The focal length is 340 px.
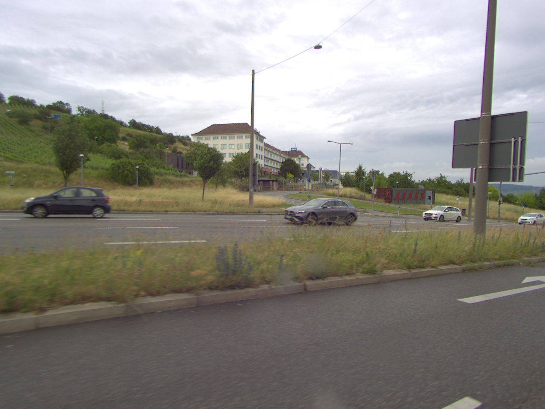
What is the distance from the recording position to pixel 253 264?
587 cm

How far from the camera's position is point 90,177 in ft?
168

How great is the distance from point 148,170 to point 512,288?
190 ft

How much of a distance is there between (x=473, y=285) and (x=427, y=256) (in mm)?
1760

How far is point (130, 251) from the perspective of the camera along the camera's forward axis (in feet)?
22.2

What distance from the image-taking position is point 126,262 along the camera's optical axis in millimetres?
5447

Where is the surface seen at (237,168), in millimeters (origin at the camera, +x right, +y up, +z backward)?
(-7934, 7888, -75835)

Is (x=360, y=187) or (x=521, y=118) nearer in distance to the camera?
(x=521, y=118)

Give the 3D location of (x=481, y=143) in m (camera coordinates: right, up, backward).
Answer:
(7.47, 2.11, -12.47)

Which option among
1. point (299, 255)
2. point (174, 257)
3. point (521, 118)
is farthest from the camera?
point (521, 118)

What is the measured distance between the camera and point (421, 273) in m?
7.85

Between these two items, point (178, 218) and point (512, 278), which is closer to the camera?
point (512, 278)

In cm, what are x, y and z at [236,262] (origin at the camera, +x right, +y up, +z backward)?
(-60, -93, -555)

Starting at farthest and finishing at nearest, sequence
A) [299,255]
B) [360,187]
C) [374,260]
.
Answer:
[360,187], [374,260], [299,255]

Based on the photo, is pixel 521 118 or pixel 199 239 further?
pixel 521 118

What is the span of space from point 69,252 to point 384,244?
7.52m

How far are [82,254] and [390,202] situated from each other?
54062 mm

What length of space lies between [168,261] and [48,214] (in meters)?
13.5

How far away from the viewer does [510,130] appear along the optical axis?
1215 centimetres

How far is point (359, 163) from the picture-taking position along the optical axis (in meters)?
80.7

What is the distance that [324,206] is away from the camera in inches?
727

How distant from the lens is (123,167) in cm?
5379

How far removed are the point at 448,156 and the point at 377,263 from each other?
331 inches
